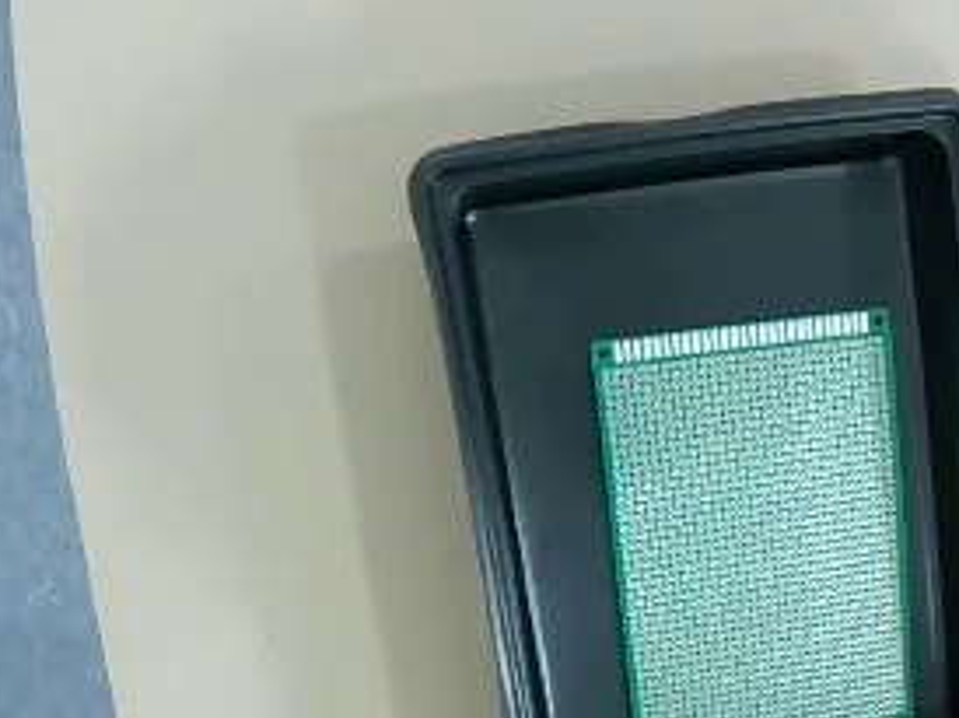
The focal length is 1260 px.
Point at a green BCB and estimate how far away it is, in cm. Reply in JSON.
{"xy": [757, 548], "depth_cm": 32.7}
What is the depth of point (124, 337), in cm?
30.1
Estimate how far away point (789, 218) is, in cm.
30.8
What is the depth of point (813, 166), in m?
0.30
